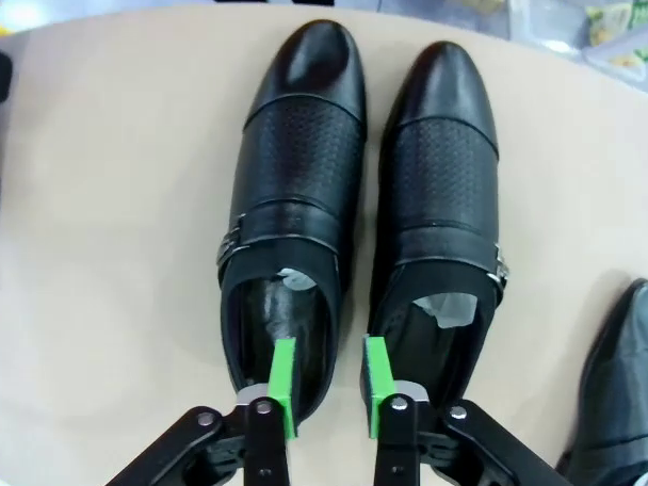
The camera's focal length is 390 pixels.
line length the spot at pixel <415, 294> to the spot at pixel <319, 33> (metres) = 0.180
deeper object, the spot at pixel <604, 342> vs the spot at pixel <13, 398> = spot at pixel <13, 398>
farther object (the spot at pixel <278, 416> | the spot at pixel <297, 41>) = spot at pixel <297, 41>
